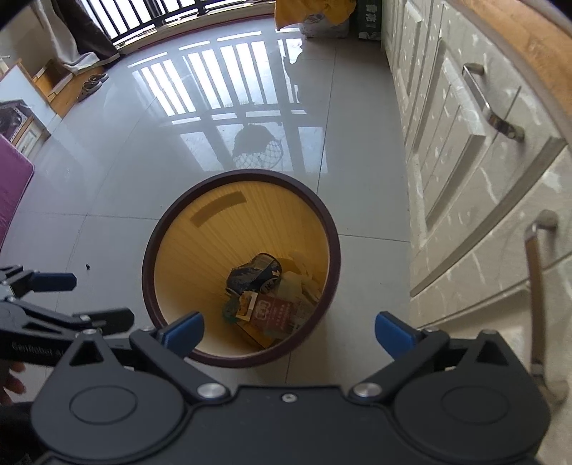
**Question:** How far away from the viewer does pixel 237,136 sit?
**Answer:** It's 0.753 m away.

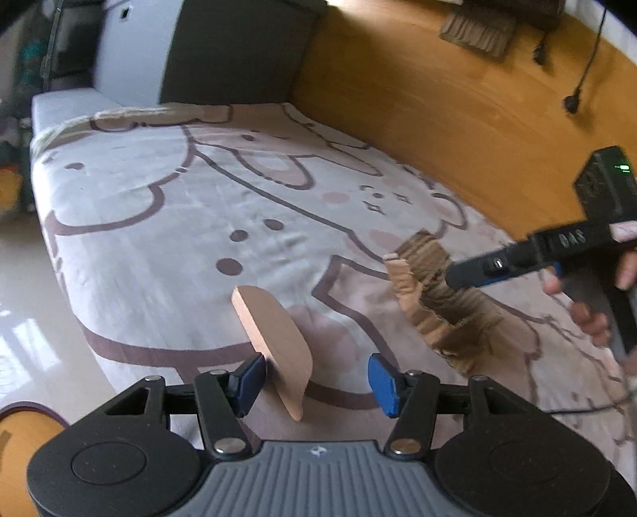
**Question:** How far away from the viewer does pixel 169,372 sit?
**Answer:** It's 0.142 m away.

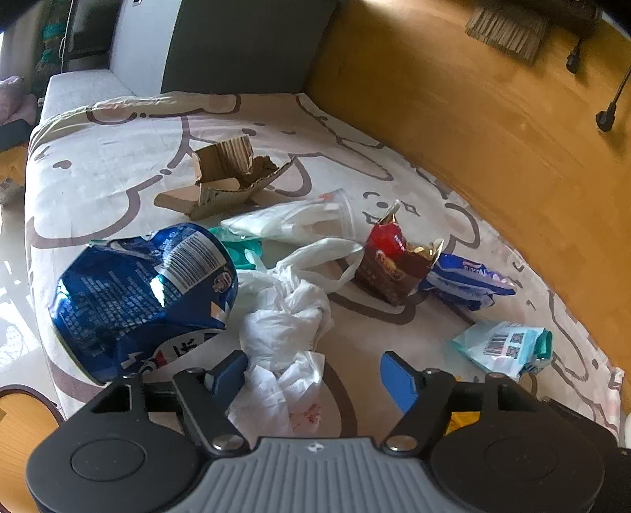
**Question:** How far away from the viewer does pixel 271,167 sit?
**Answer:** It's 0.302 m away.

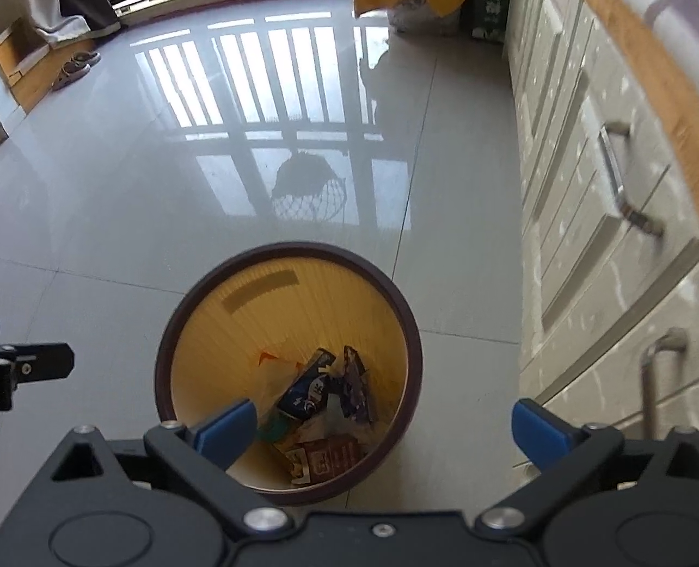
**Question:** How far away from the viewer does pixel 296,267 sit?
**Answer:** It's 0.424 m away.

